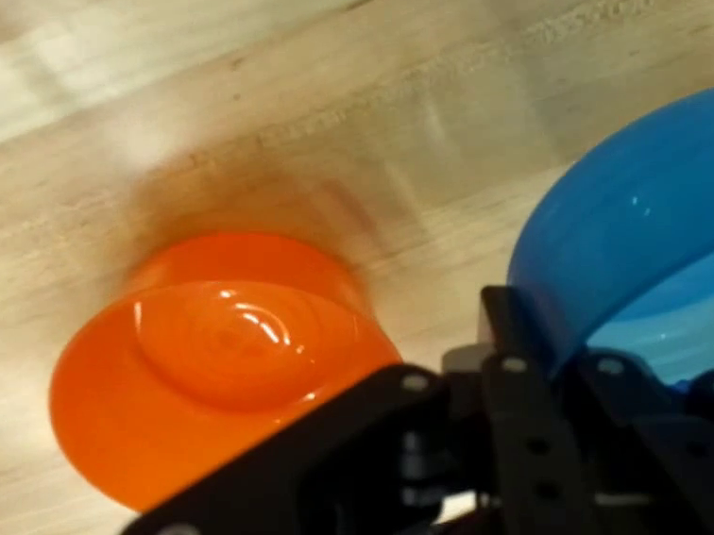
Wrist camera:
Q: Estimate the distance between the camera and point (369, 334).
A: about 25.9 cm
Q: Which one is farther, camera-wise: point (213, 389) or point (96, 350)?
A: point (213, 389)
Q: ok so point (512, 476) and point (572, 6), which one is further away from the camera in this shot
A: point (572, 6)
Q: Quick one: point (113, 296) or point (296, 279), which is farther out from the camera?
A: point (113, 296)
Q: Please determine how far apart point (296, 279) and point (96, 350) are.
A: about 8.1 cm
